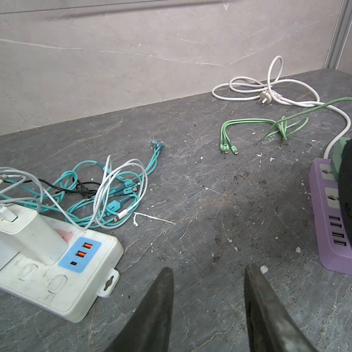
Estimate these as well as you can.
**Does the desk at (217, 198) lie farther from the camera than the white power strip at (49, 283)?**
Yes.

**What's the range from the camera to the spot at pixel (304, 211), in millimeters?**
It's 258 millimeters away.

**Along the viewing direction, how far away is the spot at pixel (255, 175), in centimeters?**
32.4 centimeters or so.

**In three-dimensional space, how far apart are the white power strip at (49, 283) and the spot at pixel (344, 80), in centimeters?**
It comes to 83.7 centimeters.

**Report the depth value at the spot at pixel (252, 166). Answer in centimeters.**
34.2 centimeters or so.

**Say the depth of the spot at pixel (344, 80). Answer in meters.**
Maybe 0.545 meters.

